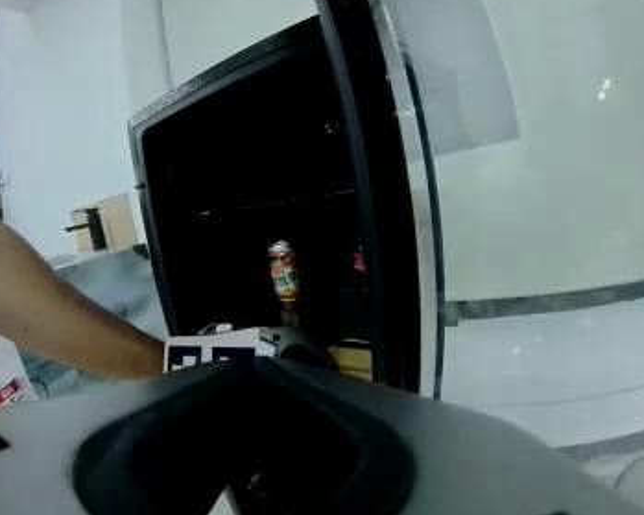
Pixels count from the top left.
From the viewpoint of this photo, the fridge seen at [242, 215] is 44.3 cm away.
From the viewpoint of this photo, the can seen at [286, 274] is 56.2 cm away.
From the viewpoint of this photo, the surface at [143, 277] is 86.3 cm away.
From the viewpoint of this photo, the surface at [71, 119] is 92.9 cm away.
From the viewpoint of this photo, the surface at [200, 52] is 86.4 cm away.
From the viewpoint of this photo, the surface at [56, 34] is 82.2 cm away.
